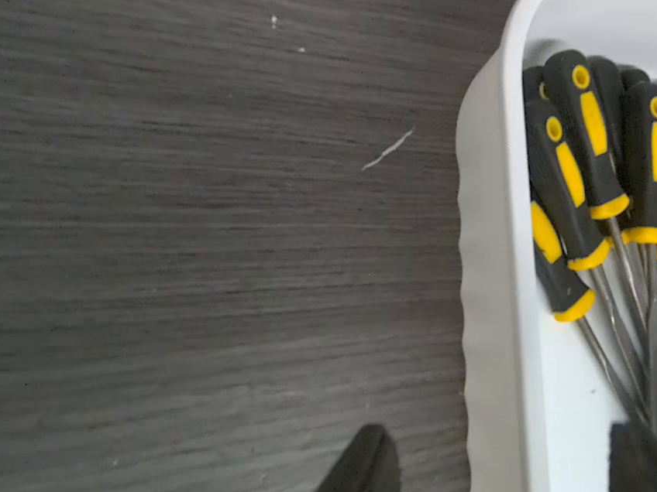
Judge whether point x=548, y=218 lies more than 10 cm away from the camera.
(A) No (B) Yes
(B)
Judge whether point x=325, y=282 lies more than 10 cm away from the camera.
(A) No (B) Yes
(B)
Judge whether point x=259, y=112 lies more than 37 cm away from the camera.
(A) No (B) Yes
(A)
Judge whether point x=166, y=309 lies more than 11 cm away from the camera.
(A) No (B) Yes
(B)
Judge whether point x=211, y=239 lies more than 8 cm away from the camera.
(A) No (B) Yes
(B)
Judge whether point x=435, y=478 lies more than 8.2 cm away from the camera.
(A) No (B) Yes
(B)
